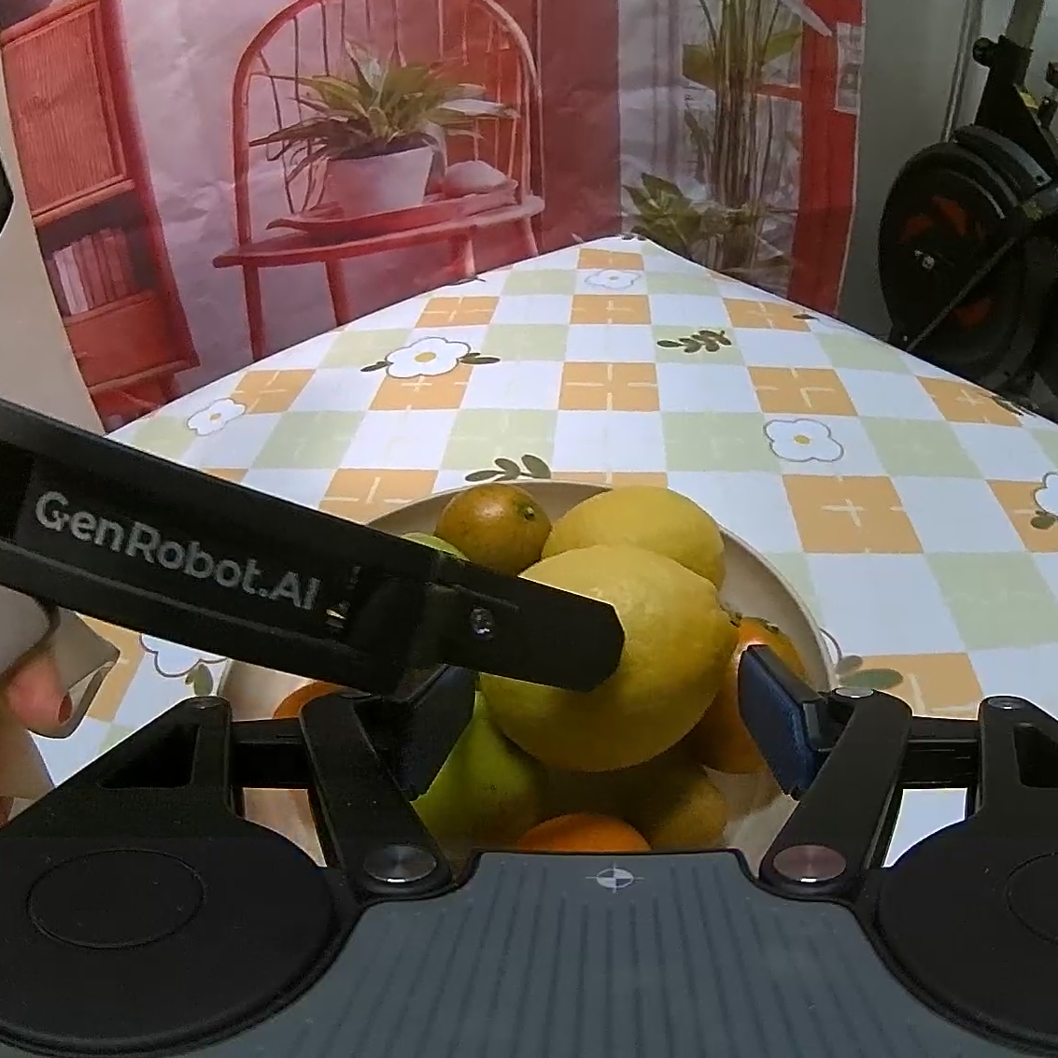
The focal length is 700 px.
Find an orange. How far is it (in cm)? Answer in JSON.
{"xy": [572, 832], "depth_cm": 15.6}
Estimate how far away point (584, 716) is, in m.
0.15
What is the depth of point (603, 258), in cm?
57.3
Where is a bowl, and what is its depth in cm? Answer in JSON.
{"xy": [754, 587], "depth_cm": 24.0}
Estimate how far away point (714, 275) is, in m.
0.55
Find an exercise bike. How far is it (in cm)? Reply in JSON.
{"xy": [1003, 289], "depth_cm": 100.6}
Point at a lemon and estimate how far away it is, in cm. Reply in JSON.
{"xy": [645, 515], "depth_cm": 21.7}
